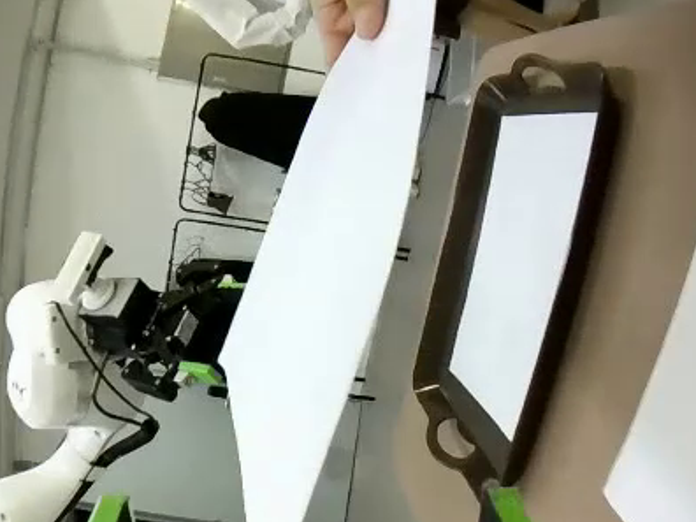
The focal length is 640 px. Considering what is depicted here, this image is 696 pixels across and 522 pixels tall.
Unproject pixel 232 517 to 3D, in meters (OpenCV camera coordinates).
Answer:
(-0.935, 2.111, 4.876)

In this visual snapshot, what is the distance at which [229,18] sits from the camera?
75.71 inches

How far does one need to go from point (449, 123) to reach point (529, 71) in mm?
3325

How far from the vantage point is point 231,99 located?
12.959 ft

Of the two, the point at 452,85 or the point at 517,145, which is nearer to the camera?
the point at 517,145

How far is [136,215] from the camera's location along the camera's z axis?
4278mm

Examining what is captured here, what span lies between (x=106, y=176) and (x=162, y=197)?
42.9cm

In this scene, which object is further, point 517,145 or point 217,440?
point 217,440

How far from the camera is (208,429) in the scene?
477.4 cm

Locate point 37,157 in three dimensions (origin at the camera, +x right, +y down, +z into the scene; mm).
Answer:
(-2156, -762, 4049)

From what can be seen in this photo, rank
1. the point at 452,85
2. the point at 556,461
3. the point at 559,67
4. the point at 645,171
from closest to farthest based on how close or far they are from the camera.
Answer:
the point at 645,171
the point at 556,461
the point at 559,67
the point at 452,85

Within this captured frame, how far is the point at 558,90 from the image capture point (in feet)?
1.868

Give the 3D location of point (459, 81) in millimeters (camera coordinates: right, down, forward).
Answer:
(647, -1033, 3526)

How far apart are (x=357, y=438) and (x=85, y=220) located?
265.2 centimetres

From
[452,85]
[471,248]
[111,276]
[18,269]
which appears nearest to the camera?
[111,276]

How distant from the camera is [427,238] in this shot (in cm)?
396.1

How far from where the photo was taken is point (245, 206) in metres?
4.337

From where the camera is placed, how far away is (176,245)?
435.8 centimetres

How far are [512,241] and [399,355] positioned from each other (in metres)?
3.568

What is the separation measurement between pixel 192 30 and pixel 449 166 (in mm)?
1898

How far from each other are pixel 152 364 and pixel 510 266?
0.367 metres

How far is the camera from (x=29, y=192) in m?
4.053
